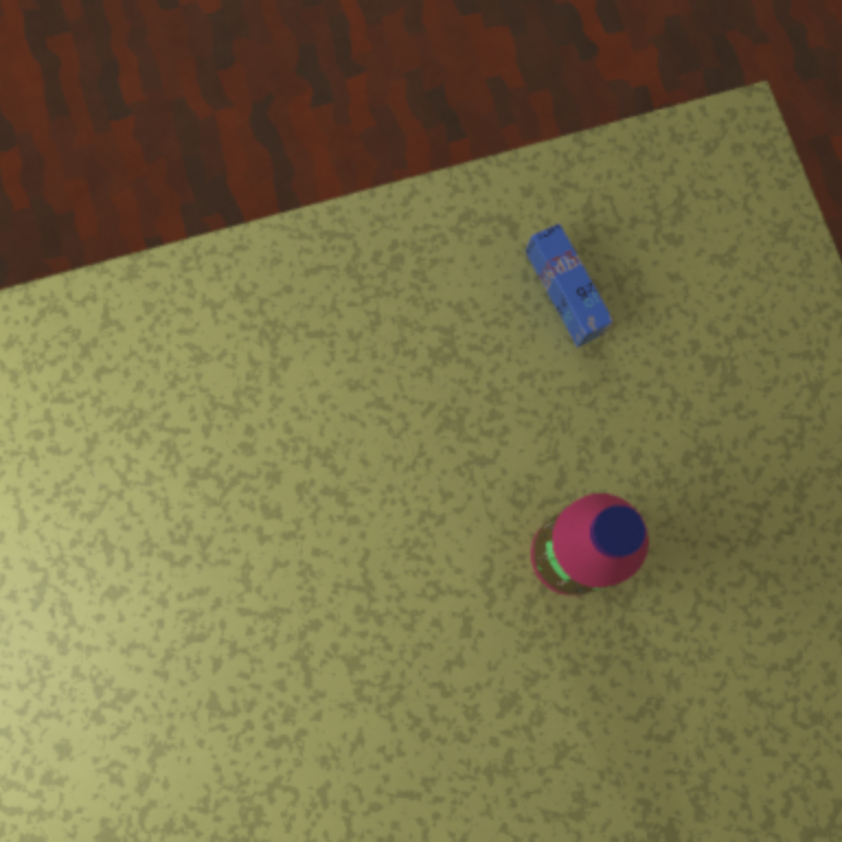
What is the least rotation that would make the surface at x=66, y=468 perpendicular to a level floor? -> ~90°.
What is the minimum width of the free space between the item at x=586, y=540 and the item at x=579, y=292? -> ~12.6cm.
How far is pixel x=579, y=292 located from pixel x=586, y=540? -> ~21.5cm.
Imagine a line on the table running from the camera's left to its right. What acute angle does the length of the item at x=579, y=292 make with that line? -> ~64°.
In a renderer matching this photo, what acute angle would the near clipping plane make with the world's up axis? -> ~77°.
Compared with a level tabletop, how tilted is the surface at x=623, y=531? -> ~0°.
